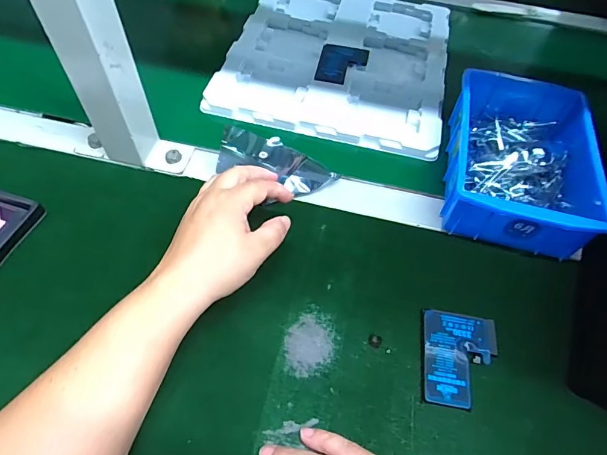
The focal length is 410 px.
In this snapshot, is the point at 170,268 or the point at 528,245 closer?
the point at 170,268

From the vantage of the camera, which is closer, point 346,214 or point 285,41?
point 346,214

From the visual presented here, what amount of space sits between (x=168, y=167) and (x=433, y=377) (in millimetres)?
321

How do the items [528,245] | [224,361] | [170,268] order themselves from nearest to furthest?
[170,268]
[224,361]
[528,245]

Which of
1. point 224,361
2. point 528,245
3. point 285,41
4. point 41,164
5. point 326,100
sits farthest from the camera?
point 285,41

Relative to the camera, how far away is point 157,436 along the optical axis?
28.4 cm

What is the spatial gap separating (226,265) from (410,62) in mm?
426

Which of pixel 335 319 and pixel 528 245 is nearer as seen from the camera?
pixel 335 319

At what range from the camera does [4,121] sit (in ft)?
1.50

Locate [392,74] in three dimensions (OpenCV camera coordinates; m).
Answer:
(0.117, -0.200, 0.533)

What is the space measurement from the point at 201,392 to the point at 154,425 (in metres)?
0.04

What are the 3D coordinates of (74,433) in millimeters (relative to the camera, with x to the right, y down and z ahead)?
(-127, 115, 229)

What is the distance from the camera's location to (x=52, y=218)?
0.39m

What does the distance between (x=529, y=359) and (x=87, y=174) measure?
1.449 ft

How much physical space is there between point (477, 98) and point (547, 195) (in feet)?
0.45

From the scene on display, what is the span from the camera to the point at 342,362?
1.060 feet

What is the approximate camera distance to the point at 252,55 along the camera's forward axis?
53.4cm

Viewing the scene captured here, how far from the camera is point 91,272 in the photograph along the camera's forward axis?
358mm

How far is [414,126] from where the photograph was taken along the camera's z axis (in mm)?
482

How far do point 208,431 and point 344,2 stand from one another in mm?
610

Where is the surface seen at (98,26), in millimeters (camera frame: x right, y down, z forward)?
(-155, -153, 312)

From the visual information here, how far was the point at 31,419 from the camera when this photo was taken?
0.749 ft

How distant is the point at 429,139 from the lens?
1.508ft
